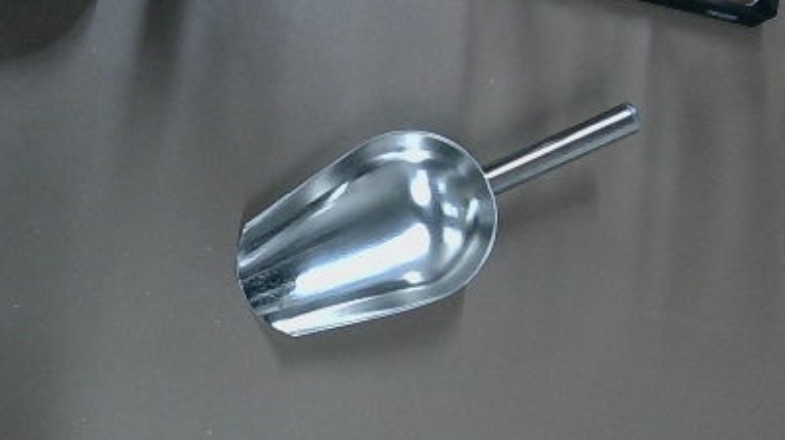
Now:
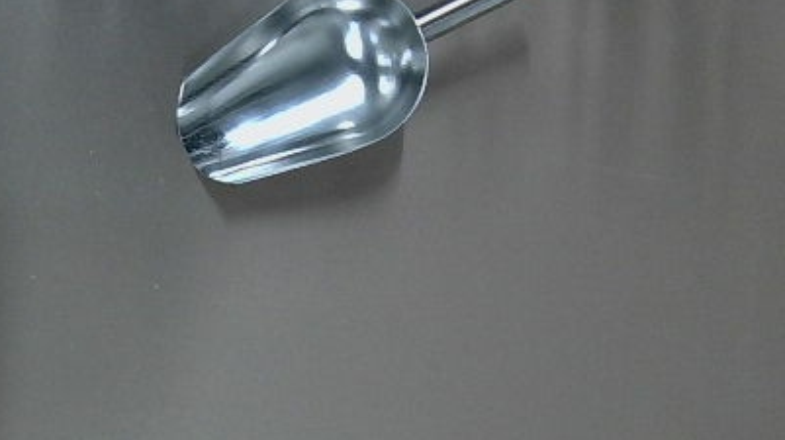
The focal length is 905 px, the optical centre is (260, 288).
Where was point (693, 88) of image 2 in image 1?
[766, 235]
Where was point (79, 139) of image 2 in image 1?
[136, 278]
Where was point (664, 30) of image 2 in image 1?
[738, 173]
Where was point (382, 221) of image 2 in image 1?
[440, 369]
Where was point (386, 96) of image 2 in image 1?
[451, 247]
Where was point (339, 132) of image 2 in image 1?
[403, 284]
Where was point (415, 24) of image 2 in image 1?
[484, 177]
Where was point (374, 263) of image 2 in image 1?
[431, 411]
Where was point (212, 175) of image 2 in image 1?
[272, 324]
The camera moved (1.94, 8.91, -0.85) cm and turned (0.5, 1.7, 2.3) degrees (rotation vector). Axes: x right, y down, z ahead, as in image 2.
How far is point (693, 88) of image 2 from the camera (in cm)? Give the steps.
In image 1: (766, 235)
Lens distortion: small
With the camera's turn undone = (766, 235) rotated by (-0.5, -1.7, -2.3) degrees = (729, 224)
Parallax in y = 224 - 88 = 136 px
Pixels from centre = 224 - 288 = -64 px
Depth = (focal length · move down - pixels from centre · move ahead) / parallax = (905 · 8.91 - (-64) · (-0.85)) / 136 = (8063.55 - 54.4) / 136 = 8009.15 / 136 = 58.9 cm
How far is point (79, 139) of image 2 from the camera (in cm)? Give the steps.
In image 1: (136, 278)
Lens distortion: small
With the camera's turn undone = (136, 278) rotated by (-0.5, -1.7, -2.3) degrees = (108, 291)
Parallax in y = 291 - 139 = 152 px
Pixels from centre = 291 - 288 = 3 px
Depth = (focal length · move down - pixels from centre · move ahead) / parallax = (905 · 8.91 - 3 · (-0.85)) / 152 = (8063.55 - (-2.55)) / 152 = 8066.1 / 152 = 53.1 cm
